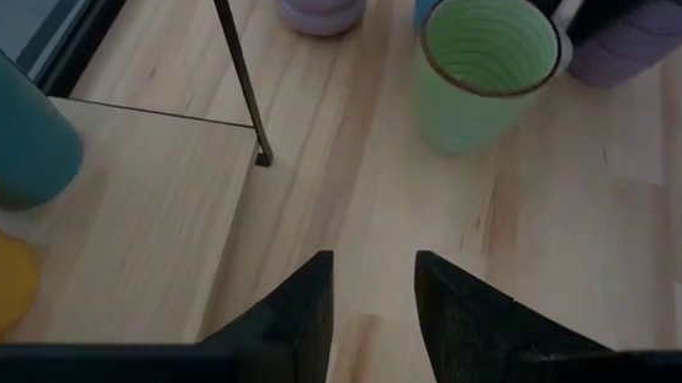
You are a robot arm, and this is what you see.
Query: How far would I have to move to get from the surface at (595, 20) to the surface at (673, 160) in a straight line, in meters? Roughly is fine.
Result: about 0.14m
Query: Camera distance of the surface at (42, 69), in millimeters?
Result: about 344mm
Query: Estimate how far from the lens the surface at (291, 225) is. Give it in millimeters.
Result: about 315mm
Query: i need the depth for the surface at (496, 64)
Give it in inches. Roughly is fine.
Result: about 12in
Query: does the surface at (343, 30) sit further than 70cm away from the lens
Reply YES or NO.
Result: NO
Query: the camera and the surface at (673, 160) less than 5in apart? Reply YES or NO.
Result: NO
